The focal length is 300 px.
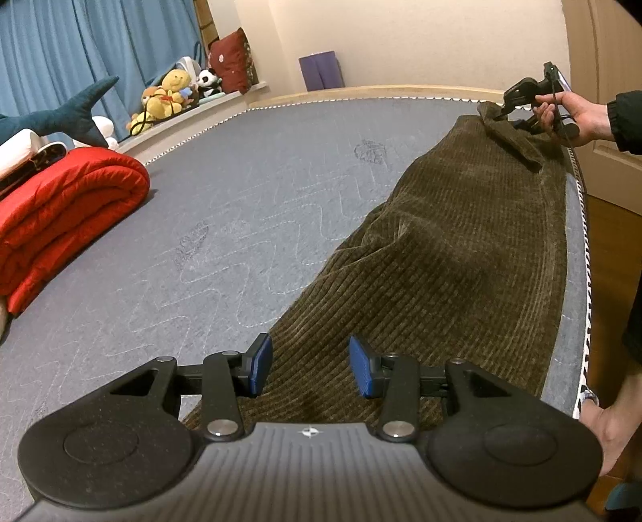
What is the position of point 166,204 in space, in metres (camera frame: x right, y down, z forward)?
(-0.363, -0.158, 0.654)

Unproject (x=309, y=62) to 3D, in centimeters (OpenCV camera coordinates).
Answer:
(-3.0, -109.2, 131.1)

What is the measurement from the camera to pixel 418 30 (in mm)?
1052

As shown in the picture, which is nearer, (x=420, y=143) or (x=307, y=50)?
(x=420, y=143)

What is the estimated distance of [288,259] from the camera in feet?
1.167

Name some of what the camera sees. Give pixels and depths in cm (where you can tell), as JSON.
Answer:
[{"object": "plush shark", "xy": [72, 117]}, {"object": "grey mattress", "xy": [240, 201], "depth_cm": 52.8}, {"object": "rolled red duvet", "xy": [59, 209]}]

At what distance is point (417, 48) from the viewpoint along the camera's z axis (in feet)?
3.685

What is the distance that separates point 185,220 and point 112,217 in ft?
1.116

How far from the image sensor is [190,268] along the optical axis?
15.65 inches

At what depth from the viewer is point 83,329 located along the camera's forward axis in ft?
1.161

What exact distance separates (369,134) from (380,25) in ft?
3.491

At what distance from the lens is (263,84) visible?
1.514 m

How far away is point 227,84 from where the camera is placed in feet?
4.693

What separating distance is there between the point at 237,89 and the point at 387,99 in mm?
911

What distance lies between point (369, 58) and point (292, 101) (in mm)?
502

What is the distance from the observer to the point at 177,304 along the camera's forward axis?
34.1cm

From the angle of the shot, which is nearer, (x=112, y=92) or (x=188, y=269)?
(x=188, y=269)
